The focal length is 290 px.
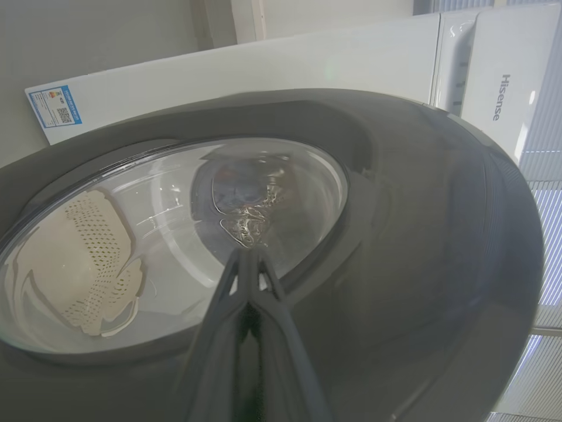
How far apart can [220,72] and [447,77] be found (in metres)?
0.29

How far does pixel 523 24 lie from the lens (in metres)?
0.31

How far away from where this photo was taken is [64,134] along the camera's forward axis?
52.7 cm

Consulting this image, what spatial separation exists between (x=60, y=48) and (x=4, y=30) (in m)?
0.10

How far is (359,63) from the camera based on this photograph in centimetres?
35.6

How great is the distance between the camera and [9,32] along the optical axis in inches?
17.92

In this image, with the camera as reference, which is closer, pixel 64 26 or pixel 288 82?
pixel 288 82

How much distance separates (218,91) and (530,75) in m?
0.38

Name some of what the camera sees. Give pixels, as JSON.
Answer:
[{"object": "door", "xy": [408, 235]}]

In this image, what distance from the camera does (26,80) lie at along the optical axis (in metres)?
0.49

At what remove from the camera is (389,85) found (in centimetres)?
36.0

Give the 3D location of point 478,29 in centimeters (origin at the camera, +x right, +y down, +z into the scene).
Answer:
(21.6, -19.8, 31.5)

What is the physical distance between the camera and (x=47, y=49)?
0.52m

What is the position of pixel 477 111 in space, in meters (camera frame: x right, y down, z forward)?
(0.236, -0.119, 0.353)

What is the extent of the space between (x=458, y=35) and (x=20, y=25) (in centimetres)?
73.0

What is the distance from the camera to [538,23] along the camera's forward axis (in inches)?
11.93

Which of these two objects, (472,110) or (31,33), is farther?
(31,33)
